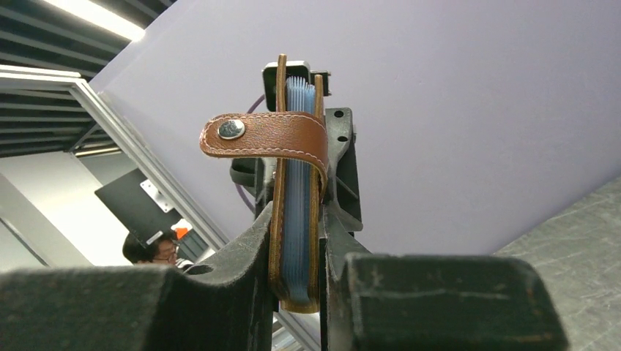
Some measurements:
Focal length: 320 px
### How far is the point at [587, 282] from where the picture was taken? Round it.
roughly 52 cm

### How far is the point at [63, 227] from where the picture was taken? Round it.
roughly 295 cm

### How far is the point at [535, 266] from where the picture was taken? Round it.
roughly 62 cm

### How far is the point at [498, 176] from where the picture was taken? Round it.
roughly 71 cm

### How far is the point at [47, 148] from where the picture was taken? Round it.
roughly 347 cm

### How far is the point at [19, 124] from where the picture was taken? Round it.
roughly 315 cm

### The point at [19, 124] is how far from the point at [47, 148]? Round it.
roughly 39 cm

### Checking: how far is the point at [470, 36] from my camera right now? Round it.
roughly 66 cm

